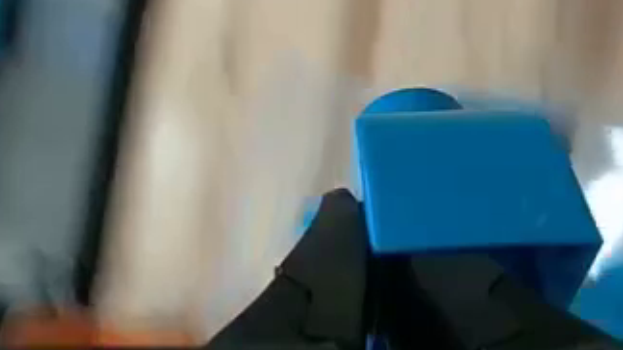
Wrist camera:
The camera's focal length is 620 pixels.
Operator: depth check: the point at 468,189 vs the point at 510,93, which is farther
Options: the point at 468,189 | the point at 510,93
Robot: the point at 510,93
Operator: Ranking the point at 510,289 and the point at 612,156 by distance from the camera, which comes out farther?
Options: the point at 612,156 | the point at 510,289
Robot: the point at 612,156
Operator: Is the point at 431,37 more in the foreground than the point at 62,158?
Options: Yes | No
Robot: Yes
